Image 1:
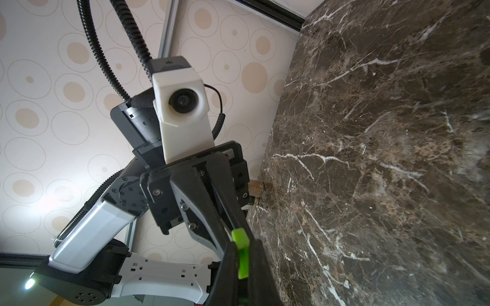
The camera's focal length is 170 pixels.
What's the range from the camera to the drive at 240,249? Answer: Approx. 9.1 cm
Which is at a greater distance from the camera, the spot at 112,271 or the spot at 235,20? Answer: The spot at 235,20
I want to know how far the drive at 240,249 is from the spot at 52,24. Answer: Approx. 79.5 cm
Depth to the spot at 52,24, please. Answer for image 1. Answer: Approx. 49.9 cm
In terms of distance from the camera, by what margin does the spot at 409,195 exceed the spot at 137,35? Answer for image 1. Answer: Approx. 6.6 cm
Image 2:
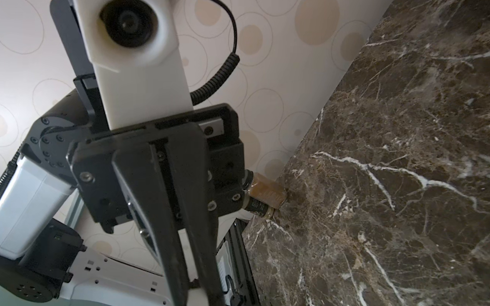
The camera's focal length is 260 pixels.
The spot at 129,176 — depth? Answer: Approx. 11.7 cm
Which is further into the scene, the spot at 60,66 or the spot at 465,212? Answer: The spot at 60,66
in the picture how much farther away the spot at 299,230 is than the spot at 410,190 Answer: Approx. 14.7 cm
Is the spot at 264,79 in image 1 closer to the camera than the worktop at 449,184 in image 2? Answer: Nope
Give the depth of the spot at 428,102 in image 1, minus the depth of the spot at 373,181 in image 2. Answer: -20.8 cm
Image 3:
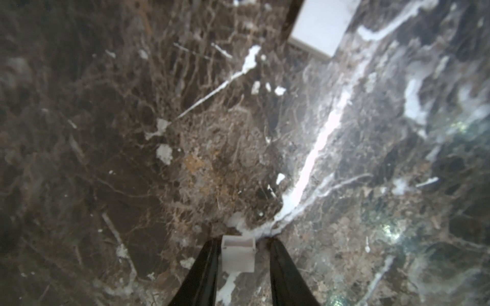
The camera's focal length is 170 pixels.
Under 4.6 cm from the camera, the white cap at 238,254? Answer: Nope
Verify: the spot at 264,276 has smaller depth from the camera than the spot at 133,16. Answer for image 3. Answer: Nope
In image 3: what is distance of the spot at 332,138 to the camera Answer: Approx. 8.0 cm
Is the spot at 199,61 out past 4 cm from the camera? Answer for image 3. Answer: Yep
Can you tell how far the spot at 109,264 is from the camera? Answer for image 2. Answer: Approx. 38.5 cm
